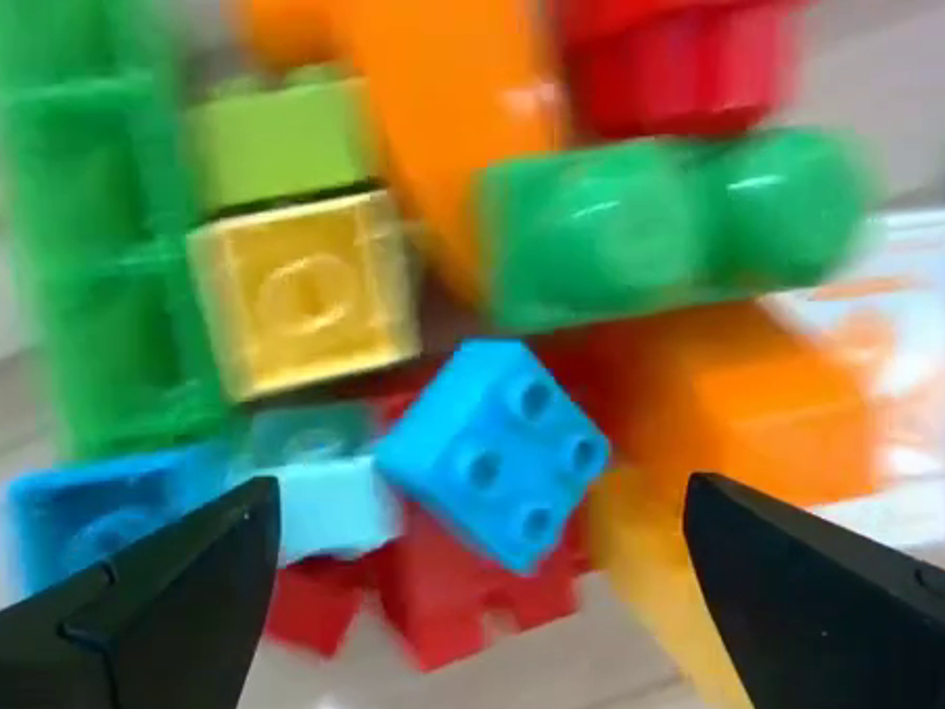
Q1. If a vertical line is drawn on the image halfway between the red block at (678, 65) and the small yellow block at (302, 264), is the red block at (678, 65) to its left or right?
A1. right

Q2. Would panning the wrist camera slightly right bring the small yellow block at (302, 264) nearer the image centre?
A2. no

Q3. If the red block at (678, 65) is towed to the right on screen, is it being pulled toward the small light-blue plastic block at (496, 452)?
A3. no

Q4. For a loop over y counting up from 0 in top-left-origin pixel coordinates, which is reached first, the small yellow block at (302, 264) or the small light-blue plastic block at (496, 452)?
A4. the small yellow block

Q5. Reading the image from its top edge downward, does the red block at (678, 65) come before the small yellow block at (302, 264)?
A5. yes

